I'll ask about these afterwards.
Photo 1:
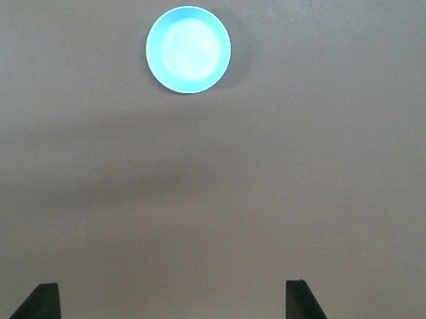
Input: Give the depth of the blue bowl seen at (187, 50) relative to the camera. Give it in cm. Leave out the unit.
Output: 57.2
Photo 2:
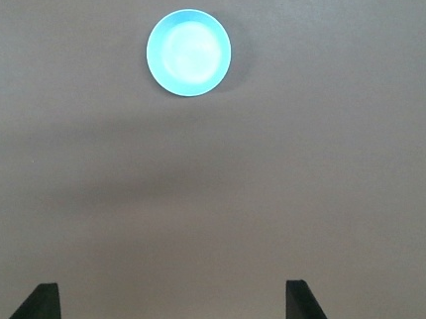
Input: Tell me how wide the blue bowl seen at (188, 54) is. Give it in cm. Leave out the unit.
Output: 12.3
